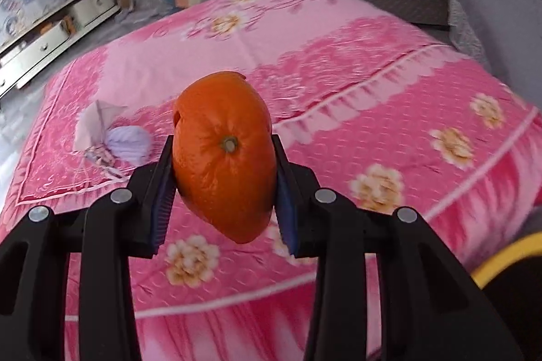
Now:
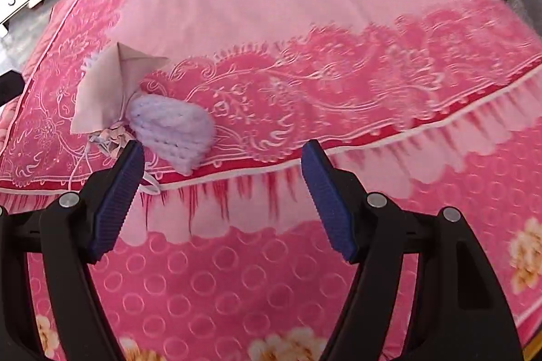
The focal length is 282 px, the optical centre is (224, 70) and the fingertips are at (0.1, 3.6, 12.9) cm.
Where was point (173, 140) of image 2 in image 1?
[130, 148]
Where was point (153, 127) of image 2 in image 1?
[120, 144]
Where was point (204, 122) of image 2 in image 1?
[145, 135]
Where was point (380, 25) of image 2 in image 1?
[265, 64]
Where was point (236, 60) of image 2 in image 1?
[170, 104]
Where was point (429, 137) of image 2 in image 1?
[286, 127]
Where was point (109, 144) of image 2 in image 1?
[95, 158]
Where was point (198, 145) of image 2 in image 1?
[142, 148]
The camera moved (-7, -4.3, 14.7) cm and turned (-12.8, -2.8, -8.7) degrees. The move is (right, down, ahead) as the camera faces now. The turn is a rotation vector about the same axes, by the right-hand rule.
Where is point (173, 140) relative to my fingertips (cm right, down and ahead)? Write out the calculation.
Match in image 1: (130, 148)
Lens distortion: too large to triangulate
Estimated depth ≈ 18.9 cm
Right of the camera ≈ -3.6 cm
Down from the camera ≈ 4.8 cm
Offset = (right, down, depth) - fingertips = (-3.6, 4.8, 18.9) - (0.1, 3.6, 12.9) = (-3.7, 1.2, 6.0) cm
Between the fingers? no
